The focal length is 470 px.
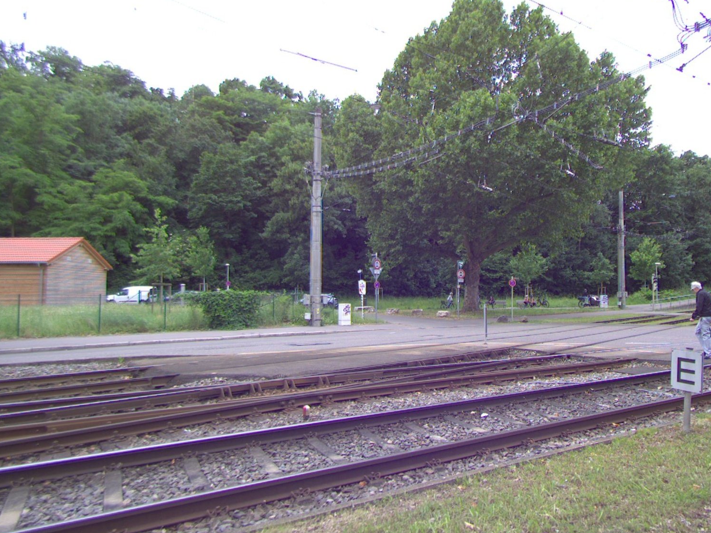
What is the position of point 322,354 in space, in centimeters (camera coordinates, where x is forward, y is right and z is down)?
(1163, -79, 208)

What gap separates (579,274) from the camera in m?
55.8

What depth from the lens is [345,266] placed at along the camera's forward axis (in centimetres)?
5545

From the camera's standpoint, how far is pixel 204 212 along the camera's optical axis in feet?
166

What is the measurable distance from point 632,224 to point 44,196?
66752 millimetres

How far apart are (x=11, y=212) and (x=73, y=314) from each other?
36264 millimetres

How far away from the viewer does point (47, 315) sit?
2078cm

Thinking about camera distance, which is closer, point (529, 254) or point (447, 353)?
point (447, 353)

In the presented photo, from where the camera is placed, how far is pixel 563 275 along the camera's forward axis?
56461mm

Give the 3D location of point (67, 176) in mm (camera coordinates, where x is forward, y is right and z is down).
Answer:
(53395, -30473, -9121)

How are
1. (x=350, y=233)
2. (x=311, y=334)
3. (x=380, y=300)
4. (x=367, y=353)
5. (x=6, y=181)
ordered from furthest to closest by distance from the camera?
(x=350, y=233) → (x=6, y=181) → (x=380, y=300) → (x=311, y=334) → (x=367, y=353)

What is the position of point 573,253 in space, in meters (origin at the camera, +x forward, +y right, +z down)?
(57.00, 27.50, -1.54)

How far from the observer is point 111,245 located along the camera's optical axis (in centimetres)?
5786

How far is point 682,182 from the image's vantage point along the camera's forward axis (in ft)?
192

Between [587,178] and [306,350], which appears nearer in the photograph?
[306,350]

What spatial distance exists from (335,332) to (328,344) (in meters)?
5.51

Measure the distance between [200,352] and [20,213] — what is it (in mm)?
49020

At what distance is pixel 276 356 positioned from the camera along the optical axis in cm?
1137

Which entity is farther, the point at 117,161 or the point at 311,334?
the point at 117,161

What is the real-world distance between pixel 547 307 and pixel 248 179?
107ft

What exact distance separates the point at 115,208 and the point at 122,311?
1238 inches

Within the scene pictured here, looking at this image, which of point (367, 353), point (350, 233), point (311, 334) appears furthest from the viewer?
point (350, 233)

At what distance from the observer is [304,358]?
10.8 m
